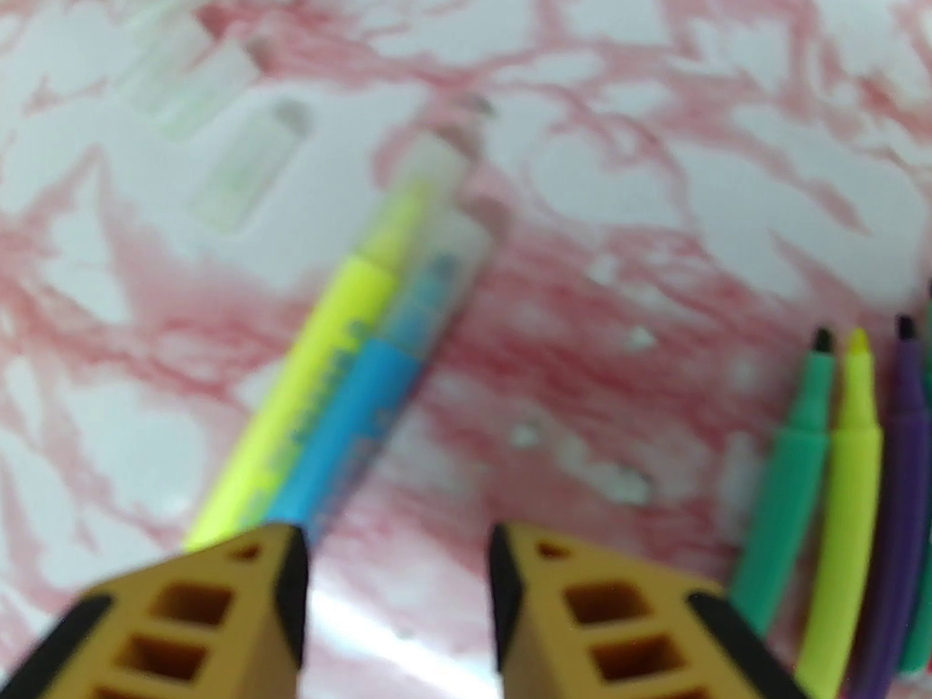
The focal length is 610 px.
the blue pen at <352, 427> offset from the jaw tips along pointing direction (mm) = 47
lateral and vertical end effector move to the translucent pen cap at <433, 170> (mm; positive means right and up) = (7, 35)
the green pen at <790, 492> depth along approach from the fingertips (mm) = 15
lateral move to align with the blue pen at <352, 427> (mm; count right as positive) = -13
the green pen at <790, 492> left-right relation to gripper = right
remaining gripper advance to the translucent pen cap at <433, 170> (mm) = 89
